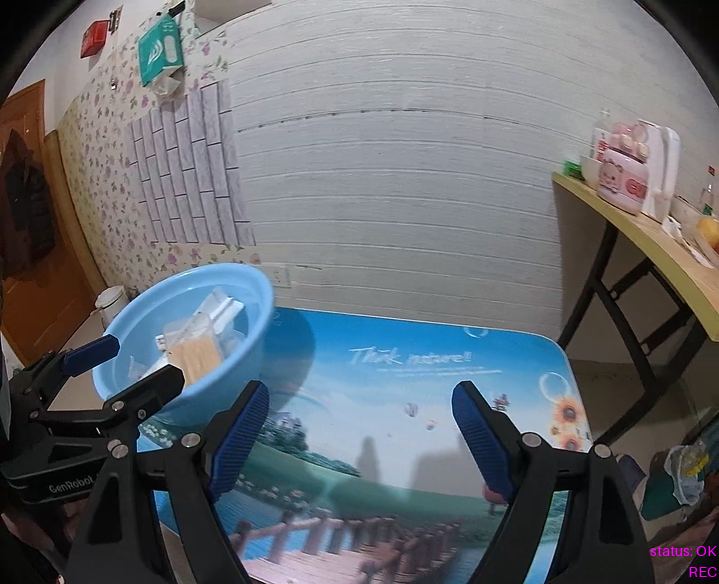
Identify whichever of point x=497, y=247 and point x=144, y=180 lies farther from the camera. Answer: point x=144, y=180
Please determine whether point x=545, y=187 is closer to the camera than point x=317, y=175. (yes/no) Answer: yes
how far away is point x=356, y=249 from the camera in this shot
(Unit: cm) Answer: 81.7 centimetres
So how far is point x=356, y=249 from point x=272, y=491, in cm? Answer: 70.8 centimetres
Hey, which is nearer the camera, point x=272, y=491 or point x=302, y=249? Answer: point x=272, y=491
